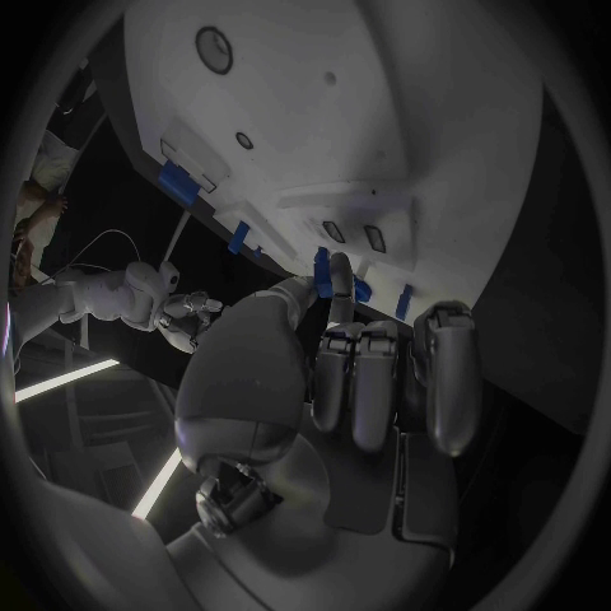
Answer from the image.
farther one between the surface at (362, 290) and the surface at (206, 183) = the surface at (362, 290)
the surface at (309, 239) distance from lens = 176 mm
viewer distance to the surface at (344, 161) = 70 mm
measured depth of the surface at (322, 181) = 91 mm
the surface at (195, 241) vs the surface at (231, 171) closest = the surface at (231, 171)
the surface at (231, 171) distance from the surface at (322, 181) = 113 mm
